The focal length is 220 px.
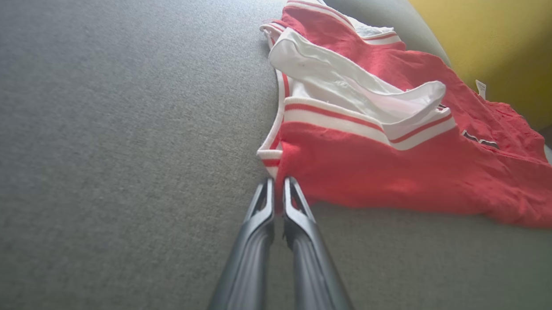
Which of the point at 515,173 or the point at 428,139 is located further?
the point at 515,173

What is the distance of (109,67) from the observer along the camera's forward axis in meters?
0.121

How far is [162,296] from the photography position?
85 millimetres

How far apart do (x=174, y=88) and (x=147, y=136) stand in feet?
0.121

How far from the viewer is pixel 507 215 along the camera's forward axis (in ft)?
0.558

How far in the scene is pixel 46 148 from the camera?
0.092 m

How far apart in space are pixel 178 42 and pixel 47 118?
9.1cm

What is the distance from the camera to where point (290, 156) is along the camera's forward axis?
10.9 centimetres

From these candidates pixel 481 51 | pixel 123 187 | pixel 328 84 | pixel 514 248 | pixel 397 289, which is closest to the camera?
pixel 123 187

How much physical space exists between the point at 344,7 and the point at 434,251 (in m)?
0.523

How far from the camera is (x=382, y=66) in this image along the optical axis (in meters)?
0.218

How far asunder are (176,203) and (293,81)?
0.109 m

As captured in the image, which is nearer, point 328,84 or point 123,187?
point 123,187

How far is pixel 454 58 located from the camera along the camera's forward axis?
2.065ft

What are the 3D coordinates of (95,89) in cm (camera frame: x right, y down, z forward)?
(-9.7, -3.5, 11.2)

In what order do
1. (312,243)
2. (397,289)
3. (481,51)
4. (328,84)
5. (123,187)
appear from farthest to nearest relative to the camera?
1. (481,51)
2. (328,84)
3. (397,289)
4. (123,187)
5. (312,243)

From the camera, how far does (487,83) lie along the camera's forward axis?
548 mm

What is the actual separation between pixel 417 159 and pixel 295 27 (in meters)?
0.159

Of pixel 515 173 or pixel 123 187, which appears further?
pixel 515 173

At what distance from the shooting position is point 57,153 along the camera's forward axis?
0.303 ft

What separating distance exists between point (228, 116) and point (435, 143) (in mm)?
151

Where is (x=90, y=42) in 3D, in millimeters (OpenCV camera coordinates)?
(-115, -70, 126)

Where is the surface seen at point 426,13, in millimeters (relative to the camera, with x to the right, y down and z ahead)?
(574, -542, 777)
